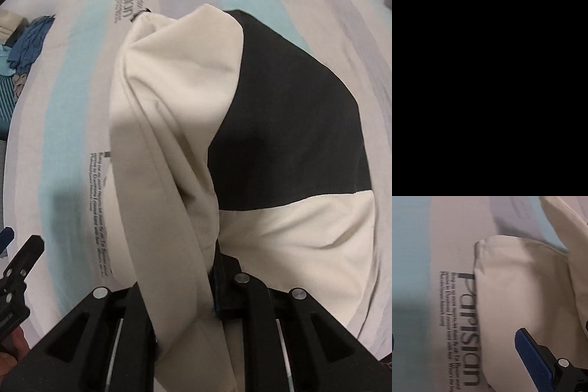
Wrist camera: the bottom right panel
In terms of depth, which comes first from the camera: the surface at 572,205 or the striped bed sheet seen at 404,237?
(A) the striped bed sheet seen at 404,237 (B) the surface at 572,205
A
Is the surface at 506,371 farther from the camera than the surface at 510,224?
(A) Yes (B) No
B
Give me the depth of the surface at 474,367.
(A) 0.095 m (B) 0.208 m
B
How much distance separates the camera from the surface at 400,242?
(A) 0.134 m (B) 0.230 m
B
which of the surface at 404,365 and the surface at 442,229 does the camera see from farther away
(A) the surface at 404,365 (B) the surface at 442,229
B
